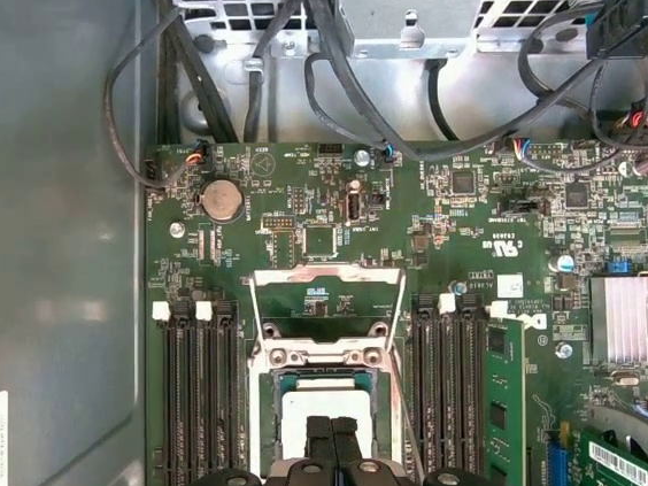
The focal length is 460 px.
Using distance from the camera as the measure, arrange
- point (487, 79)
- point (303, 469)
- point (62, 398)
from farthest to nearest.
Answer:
point (487, 79)
point (62, 398)
point (303, 469)

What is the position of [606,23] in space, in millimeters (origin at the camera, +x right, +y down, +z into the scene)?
(113, -88, 188)

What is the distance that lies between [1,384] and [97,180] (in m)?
0.090

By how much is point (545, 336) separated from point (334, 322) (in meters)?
0.106

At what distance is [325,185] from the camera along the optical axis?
0.234 meters

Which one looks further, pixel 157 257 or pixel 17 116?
pixel 157 257

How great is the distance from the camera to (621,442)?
186 millimetres

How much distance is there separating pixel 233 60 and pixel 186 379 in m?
0.174

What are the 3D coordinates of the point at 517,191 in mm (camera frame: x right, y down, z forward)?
(99, -26, 237)

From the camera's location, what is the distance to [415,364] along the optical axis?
0.741 ft

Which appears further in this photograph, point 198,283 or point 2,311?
point 198,283

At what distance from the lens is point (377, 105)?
0.250 meters

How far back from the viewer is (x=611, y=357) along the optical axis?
22.0 cm

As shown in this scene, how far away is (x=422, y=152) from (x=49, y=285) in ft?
0.550

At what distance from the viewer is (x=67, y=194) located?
0.160 m

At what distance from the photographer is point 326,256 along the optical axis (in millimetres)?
231

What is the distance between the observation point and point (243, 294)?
0.228 metres

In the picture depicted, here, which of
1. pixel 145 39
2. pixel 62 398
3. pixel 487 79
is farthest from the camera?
pixel 487 79

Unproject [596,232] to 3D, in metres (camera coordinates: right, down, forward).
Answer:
(0.139, -0.005, 0.236)

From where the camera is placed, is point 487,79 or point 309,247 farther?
point 487,79

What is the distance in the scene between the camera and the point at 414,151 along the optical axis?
21.7cm

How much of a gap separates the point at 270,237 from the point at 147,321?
0.245 ft

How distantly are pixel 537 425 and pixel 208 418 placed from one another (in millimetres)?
164
